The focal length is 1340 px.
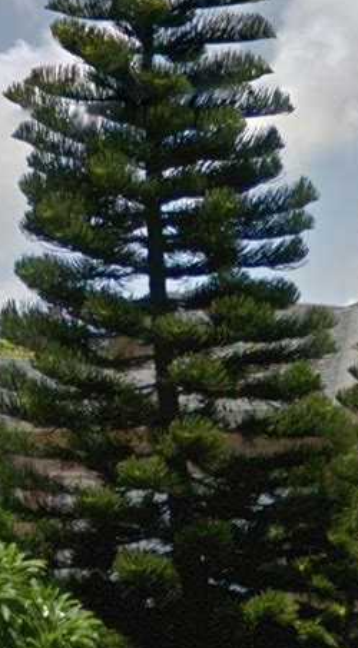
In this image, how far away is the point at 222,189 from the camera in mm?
10834

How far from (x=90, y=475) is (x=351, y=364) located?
195 inches

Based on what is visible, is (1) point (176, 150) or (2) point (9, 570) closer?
(2) point (9, 570)

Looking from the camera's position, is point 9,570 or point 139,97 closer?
point 9,570

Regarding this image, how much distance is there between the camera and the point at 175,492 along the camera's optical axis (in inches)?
405

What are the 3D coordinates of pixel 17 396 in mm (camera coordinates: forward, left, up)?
(11047, 1331, -603)

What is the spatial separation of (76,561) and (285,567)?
1630 millimetres

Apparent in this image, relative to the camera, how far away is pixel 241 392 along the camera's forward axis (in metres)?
11.0

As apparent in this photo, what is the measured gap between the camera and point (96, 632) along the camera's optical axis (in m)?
9.10

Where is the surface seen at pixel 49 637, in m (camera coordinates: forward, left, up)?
(8.28, 0.80, -1.92)

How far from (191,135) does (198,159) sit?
0.22 metres

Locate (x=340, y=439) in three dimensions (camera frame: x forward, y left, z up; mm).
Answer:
(10766, -1287, -925)

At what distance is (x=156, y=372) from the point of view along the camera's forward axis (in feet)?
36.1

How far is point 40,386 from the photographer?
10790mm

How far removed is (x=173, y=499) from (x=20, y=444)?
4.33 ft

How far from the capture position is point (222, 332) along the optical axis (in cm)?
1067

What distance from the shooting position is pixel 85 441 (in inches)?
418

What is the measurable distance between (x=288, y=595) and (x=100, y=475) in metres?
1.75

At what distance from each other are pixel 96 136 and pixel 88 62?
62 centimetres

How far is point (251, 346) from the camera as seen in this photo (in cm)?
1121

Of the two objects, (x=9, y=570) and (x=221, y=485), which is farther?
(x=221, y=485)
